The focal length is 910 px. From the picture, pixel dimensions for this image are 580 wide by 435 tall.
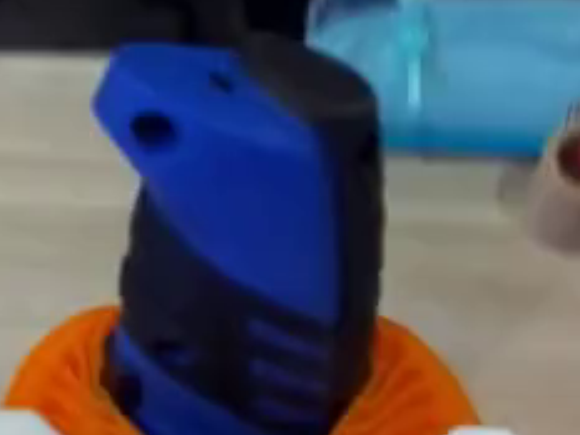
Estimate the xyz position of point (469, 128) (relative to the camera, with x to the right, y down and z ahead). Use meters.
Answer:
(0.116, -0.057, 0.613)

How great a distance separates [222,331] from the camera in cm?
15.4

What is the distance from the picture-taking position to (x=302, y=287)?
15.0 cm

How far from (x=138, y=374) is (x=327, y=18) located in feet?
1.599

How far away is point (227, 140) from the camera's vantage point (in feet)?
0.474

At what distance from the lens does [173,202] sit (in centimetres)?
15.0

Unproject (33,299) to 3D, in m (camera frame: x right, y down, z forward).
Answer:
(-0.166, 0.053, 0.578)

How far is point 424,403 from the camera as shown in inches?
5.85

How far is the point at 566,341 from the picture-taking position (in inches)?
22.44

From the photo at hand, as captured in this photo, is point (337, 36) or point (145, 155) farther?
point (337, 36)

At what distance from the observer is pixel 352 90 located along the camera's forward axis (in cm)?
15.4

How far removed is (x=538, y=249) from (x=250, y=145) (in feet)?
1.612

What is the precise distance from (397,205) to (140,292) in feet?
1.552

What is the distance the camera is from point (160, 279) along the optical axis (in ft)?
0.509

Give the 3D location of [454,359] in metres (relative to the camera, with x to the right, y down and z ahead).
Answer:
(0.100, 0.087, 0.560)

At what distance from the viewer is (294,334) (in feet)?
0.500

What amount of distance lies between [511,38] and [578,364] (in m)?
0.205

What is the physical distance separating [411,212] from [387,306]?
7.3 cm

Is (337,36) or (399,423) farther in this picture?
(337,36)

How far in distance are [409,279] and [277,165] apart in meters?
0.457
